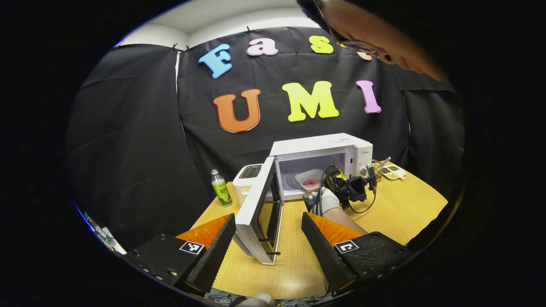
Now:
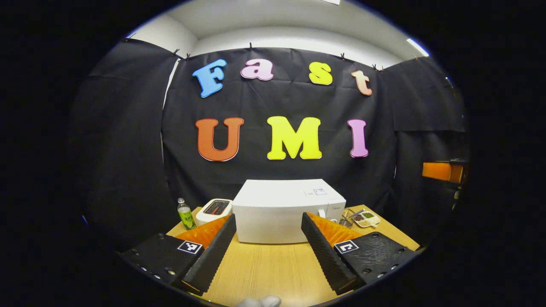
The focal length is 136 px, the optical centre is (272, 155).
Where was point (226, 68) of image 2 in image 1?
[231, 50]
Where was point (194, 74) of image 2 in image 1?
[200, 60]
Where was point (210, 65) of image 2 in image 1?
[214, 50]
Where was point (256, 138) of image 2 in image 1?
[275, 104]
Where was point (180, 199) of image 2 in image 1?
[213, 171]
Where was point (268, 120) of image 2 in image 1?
[283, 87]
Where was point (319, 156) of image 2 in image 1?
[336, 114]
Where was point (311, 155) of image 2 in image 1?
[329, 113]
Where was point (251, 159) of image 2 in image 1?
[274, 124]
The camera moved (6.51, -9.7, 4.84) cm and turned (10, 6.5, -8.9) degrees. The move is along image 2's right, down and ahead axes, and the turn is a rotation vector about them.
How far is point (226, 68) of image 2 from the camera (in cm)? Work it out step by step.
Same point in image 1: (231, 50)
Lens distortion: too large to triangulate
Depth ≈ 72.8 cm
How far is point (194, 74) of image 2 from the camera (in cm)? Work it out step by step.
Same point in image 1: (200, 60)
Lens distortion: too large to triangulate
Depth ≈ 68.4 cm
